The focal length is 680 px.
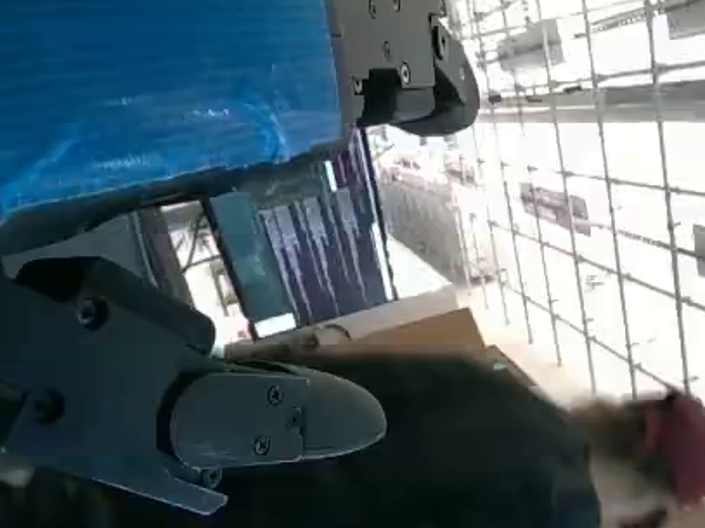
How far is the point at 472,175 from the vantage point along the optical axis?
477.6 cm

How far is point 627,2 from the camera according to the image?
3.05 meters

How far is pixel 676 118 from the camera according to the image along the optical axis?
117.47 inches

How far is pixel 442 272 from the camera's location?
4.95 meters

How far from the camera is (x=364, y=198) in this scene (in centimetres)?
130.5

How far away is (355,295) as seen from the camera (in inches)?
54.44

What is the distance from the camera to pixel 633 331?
3.75m

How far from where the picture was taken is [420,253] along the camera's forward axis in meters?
4.91

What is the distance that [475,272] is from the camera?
491.8 centimetres

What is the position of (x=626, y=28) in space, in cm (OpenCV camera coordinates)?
(125.1, -107.4, 312.1)

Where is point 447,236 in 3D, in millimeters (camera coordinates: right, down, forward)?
(682, -194, 4876)
